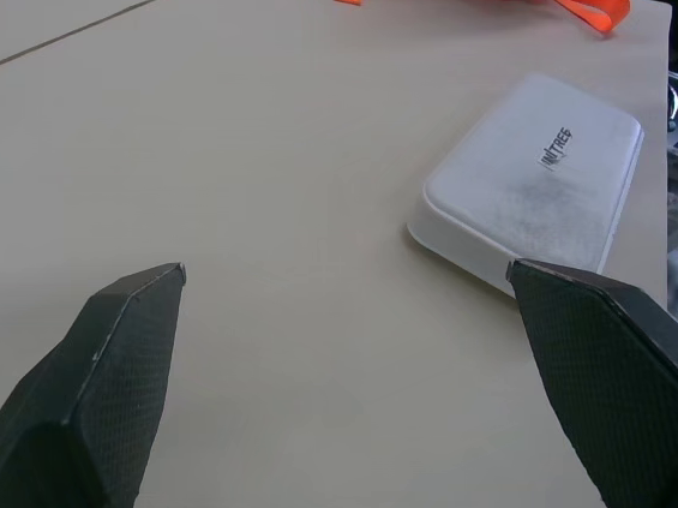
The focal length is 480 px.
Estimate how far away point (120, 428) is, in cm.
6.6
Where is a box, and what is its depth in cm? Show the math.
Position in the image: (534, 178)
Opposite edges: (455, 147), (617, 228)
Size in the image = √((617 - 455)² + (228 - 147)²) = 181 px
True size ≈ 8.4 cm
Depth = focal length × true size / size in the image = 480 × 8.4 / 181 = 22.3 cm
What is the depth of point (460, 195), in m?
0.211
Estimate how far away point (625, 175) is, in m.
0.251
